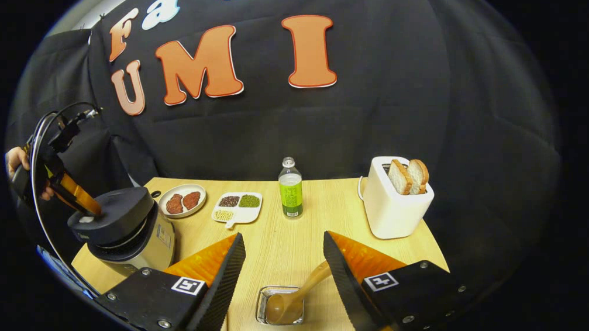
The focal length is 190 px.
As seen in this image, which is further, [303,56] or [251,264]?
[303,56]

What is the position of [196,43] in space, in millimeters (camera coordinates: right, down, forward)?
(-342, -487, 454)

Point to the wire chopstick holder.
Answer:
(279,305)

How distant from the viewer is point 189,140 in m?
0.675

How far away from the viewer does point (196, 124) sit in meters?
0.636

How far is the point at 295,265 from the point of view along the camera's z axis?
37.2 cm

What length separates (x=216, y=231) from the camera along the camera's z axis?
0.476 meters

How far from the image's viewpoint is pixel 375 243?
40.4 cm

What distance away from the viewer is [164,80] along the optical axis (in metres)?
0.520

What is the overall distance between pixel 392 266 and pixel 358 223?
1.403 feet

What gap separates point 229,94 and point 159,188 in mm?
588

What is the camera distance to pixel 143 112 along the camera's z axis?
593 millimetres

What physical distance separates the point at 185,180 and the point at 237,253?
788mm

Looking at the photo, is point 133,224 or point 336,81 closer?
point 133,224

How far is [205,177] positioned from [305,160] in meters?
0.459

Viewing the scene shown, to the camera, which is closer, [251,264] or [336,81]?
[251,264]

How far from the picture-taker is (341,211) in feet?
1.753

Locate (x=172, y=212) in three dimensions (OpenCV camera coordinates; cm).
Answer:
(-41.5, 19.6, 52.5)
